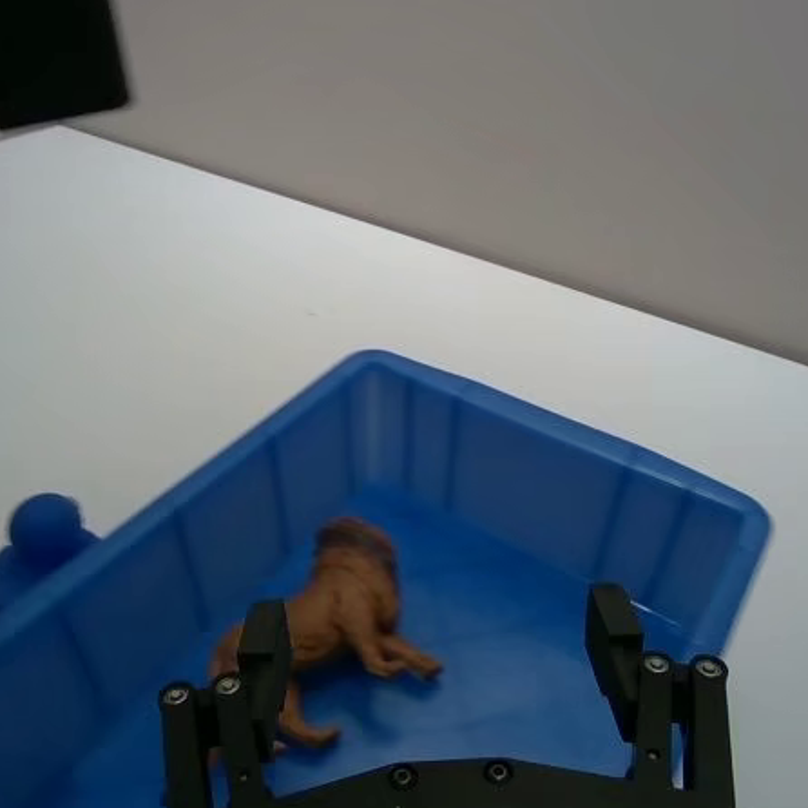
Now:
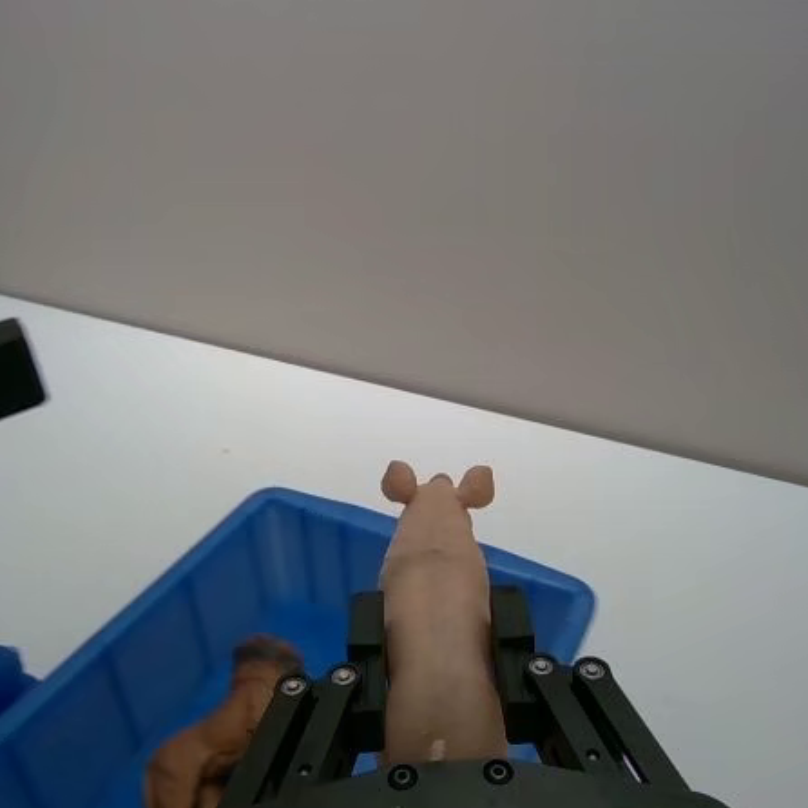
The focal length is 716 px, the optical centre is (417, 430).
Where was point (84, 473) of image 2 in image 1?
[159, 324]
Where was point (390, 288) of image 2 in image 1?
[514, 147]
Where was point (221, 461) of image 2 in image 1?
[309, 325]
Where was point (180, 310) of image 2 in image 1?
[271, 161]
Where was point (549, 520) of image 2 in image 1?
[681, 429]
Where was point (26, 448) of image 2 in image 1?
[99, 292]
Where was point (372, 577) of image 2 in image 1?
[485, 466]
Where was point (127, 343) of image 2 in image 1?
[212, 192]
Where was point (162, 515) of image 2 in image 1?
[241, 376]
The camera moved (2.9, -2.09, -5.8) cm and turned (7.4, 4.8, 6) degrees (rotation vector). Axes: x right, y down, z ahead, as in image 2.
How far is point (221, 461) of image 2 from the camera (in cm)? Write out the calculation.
In image 1: (309, 325)
Lens distortion: small
Without the rotation = (309, 325) rotated by (-7.4, -4.8, -6) degrees = (242, 432)
Shift in y = 432 - 461 = -29 px
Pixels from centre = 432 - 430 = 2 px
Depth = (focal length * move down - pixels from centre * move ahead) / shift = (716 * (-2.09) - 2 * (-5.8)) / (-29) = (-1496.44 - (-11.6)) / (-29) = -1484.84 / (-29) = 51.2 cm
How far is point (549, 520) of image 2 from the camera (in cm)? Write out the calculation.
In image 1: (681, 429)
Lens distortion: small
Without the rotation = (681, 429) rotated by (-7.4, -4.8, -6) degrees = (619, 497)
Shift in x = 619 - 549 = 70 px
Pixels from centre = 619 - 417 = 202 px
Depth = (focal length * move right - pixels from centre * move ahead) / shift = (716 * 2.9 - 202 * (-5.8)) / 70 = (2076.4 - (-1171.6)) / 70 = 3248 / 70 = 46.4 cm
